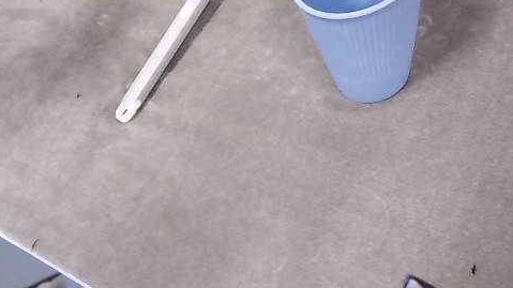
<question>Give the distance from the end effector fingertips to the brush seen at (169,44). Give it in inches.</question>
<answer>Roughly 14.8 in</answer>
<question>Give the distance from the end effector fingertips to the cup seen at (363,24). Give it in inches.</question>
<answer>Roughly 8.3 in</answer>
